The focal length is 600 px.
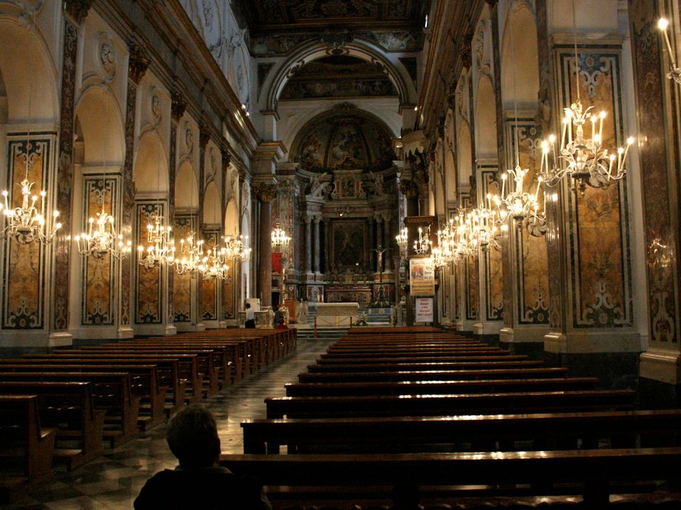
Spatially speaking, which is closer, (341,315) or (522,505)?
(522,505)

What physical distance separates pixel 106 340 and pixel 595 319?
932 centimetres

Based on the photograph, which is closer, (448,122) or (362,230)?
(448,122)

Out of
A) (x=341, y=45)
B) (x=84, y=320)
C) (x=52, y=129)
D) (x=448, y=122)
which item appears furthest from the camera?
(x=341, y=45)

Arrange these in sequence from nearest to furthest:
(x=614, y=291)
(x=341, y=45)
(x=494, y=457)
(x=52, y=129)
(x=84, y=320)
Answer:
(x=494, y=457), (x=614, y=291), (x=52, y=129), (x=84, y=320), (x=341, y=45)

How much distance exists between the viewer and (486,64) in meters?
11.2

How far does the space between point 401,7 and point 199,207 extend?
42.9ft

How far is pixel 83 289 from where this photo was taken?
40.2ft

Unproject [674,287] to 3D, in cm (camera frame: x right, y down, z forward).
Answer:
(256, 25, 453)

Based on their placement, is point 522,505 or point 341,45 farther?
point 341,45

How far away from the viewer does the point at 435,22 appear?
1767cm

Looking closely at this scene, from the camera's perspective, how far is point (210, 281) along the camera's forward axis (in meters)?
19.9

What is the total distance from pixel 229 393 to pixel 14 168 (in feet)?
16.0

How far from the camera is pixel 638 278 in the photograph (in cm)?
699

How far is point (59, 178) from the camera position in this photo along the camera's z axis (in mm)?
9594

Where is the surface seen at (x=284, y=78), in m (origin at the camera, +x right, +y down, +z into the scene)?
(-2.52, -7.96, 27.15)

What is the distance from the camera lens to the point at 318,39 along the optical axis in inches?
1040

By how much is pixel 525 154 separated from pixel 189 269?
33.4ft

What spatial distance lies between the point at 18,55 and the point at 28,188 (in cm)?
213

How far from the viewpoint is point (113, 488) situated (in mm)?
4510

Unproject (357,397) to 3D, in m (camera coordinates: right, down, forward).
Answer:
(0.12, 1.00, 4.20)

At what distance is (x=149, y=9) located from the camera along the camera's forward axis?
45.4ft

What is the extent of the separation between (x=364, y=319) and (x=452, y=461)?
82.0 ft
